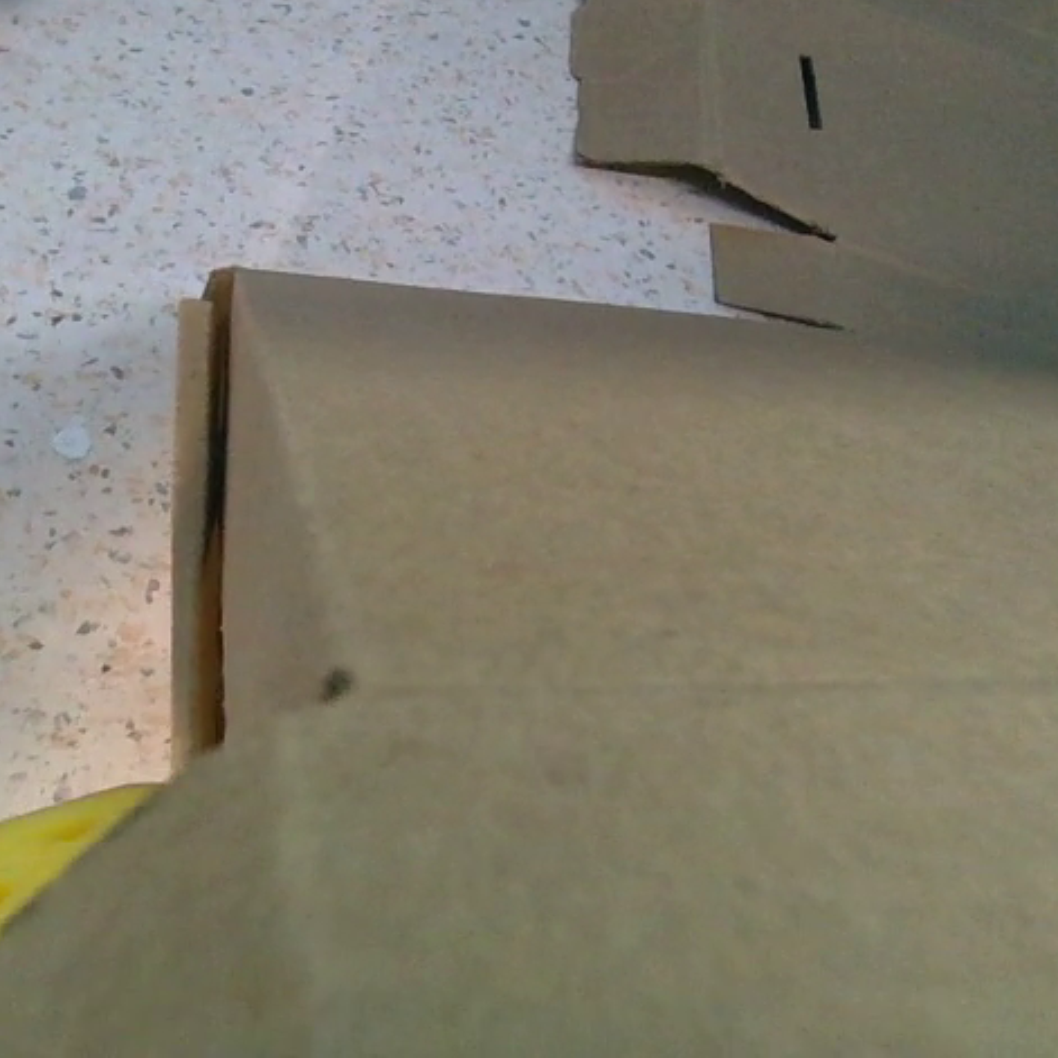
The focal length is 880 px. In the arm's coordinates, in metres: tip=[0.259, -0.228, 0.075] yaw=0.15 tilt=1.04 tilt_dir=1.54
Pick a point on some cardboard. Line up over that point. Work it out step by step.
Cardboard: pixel (949, 126)
Where the gripper would land: (325, 911)
Error right in the image: about 0.209 m
Error up in the image: about 0.270 m
Image right, in the arm's axes = (cos(yaw), sin(yaw)) = (cos(0.15), sin(0.15)) = (0.989, 0.149)
Image up, in the arm's axes = (-sin(yaw), cos(yaw)) = (-0.149, 0.989)
Move = error right * image right + error up * image up = 0.209 * (0.989, 0.149) + 0.270 * (-0.149, 0.989) = (0.166, 0.298) m
New position = tip + move = (0.259, -0.228) + (0.166, 0.298) = (0.425, 0.070) m
Distance to move = sqrt(0.166^2 + 0.298^2) = 0.341 m
Lined up to begin with (within 0.02 m)? 0.341 >= 0.02, so no
